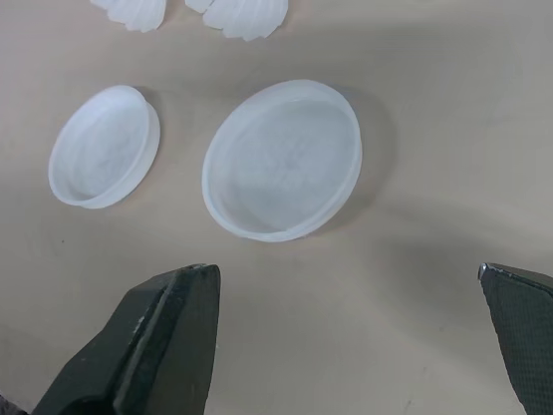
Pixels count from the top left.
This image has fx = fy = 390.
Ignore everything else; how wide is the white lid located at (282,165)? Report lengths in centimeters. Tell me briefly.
In reality, the white lid located at (282,165) is 6.4 cm wide.

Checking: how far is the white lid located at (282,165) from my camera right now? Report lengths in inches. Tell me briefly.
In camera coordinates, the white lid located at (282,165) has a depth of 5.8 in.

